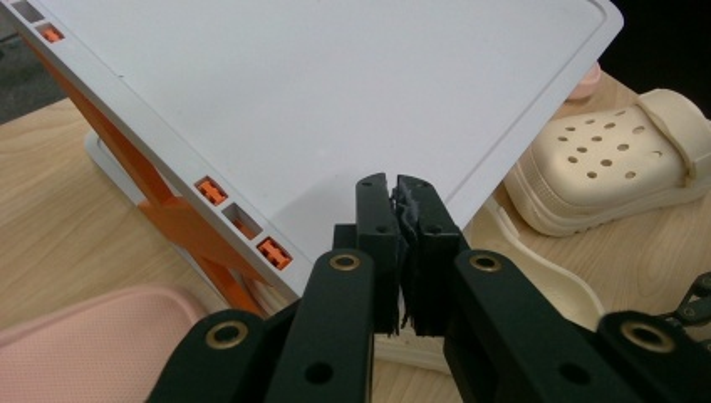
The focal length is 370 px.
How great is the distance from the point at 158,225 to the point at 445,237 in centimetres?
22.3

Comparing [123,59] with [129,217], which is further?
[129,217]

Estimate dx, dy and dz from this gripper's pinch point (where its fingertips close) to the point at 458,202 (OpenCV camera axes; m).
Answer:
(0.024, -0.002, 0.010)

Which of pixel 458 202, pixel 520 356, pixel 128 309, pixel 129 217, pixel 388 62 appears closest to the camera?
pixel 520 356

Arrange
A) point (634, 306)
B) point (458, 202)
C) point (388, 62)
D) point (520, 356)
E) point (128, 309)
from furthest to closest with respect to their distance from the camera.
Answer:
point (634, 306) > point (128, 309) > point (388, 62) > point (458, 202) > point (520, 356)

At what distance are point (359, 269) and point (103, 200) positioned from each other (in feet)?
0.917

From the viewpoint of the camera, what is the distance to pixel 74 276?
24.4 cm

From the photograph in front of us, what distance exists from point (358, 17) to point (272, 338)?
14.5 cm

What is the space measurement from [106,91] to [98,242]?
18.7 cm

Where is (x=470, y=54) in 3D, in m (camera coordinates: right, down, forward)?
(0.052, -0.066, 0.163)

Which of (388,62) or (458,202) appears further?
(388,62)

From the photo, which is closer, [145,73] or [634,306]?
[145,73]

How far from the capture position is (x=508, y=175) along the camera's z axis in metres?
0.324

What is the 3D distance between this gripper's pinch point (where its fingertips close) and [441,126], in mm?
47

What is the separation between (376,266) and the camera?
0.078m

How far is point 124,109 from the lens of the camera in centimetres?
11.3

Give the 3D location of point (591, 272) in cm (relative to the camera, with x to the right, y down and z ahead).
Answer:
(20.9, 6.3, 32.1)

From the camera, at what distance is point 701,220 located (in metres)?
0.377

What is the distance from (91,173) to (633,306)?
461 millimetres

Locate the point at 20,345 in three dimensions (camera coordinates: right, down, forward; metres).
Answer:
(-0.202, 0.086, 0.218)

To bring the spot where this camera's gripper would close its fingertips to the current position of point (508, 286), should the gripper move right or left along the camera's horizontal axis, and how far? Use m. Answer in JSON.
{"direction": "right", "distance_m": 0.018}

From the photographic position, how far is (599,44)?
0.610ft

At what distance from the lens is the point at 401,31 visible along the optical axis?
16.3 centimetres

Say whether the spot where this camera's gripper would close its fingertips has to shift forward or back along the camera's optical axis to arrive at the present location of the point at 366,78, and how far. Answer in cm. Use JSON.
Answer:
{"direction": "forward", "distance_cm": 3.2}

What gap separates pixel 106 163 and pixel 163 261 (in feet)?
0.299

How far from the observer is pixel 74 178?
0.277m

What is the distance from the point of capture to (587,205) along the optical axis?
296 millimetres
